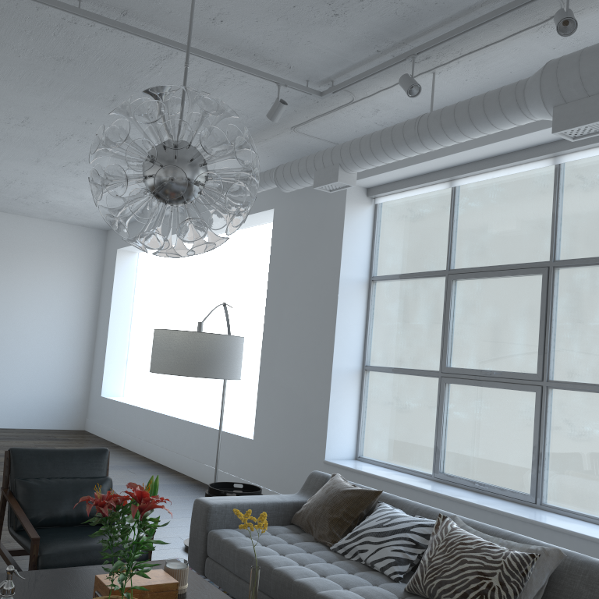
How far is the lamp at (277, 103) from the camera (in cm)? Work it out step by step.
Edge pixels: (280, 84), (268, 119)
Real size ≈ 23.6 cm
Size in the image = √((280 − 268)² + (119 − 84)²) = 37 px
Focal length ≈ 690 px
Distance = focal length × real size ÷ size in the image = 690 × 23.6 ÷ 37 = 440.1 cm
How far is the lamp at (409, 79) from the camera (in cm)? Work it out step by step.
Edge pixels: (412, 56), (420, 93)
Real size ≈ 21.1 cm
Size in the image = √((420 − 412)² + (93 − 56)²) = 38 px
Distance = focal length × real size ÷ size in the image = 690 × 21.1 ÷ 38 = 383.1 cm
